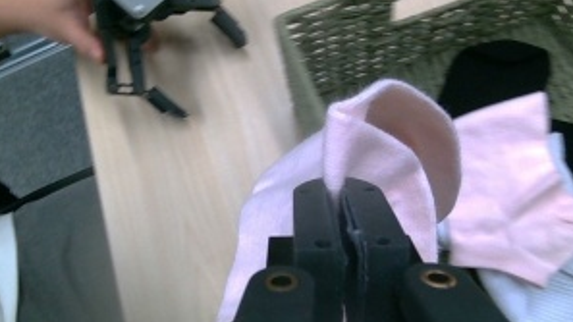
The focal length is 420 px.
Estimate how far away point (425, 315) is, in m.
0.064
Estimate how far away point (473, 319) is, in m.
0.061
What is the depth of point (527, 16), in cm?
37.4
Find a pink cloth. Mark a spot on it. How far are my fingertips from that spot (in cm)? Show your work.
Where the fingertips would meet: at (329, 213), depth ≈ 11.2 cm
Pink cloth: at (518, 220), depth ≈ 29.6 cm
Ahead = object depth - fingertip depth = 29.6 - 11.2 = 18.4 cm
Right of the fingertips ≈ 14.8 cm
Down from the fingertips ≈ 1.6 cm
Straight-line distance = √(ahead² + right² + down²) = √(18.4² + 14.8² + 1.6²) = 23.7 cm
